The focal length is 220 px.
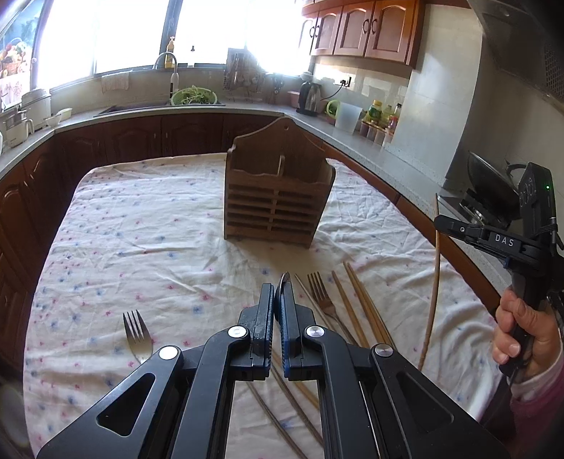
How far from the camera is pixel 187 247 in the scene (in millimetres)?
310

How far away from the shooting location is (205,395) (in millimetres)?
43

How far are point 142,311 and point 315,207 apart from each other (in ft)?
0.883

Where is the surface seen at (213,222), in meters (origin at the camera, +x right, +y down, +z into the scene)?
(-0.116, -0.012, 0.367)

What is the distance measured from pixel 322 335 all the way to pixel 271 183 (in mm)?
243

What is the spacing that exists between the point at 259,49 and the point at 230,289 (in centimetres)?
200.8

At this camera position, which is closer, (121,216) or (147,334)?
(147,334)

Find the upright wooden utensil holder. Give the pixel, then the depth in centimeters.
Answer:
[276, 196], 30.3 centimeters

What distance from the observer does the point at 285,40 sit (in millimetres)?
1456

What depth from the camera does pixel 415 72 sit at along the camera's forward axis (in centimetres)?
69.8

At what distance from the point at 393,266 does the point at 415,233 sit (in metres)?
0.165

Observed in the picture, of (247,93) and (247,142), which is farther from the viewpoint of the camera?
(247,93)

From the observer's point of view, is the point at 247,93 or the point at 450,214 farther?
the point at 247,93

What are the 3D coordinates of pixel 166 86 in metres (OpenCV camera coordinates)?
(-0.831, -1.045, 1.221)

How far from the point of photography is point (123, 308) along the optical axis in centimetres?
20.4

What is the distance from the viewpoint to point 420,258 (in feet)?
1.316

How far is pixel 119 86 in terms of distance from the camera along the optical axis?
40.93 inches

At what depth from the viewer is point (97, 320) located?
0.179 m
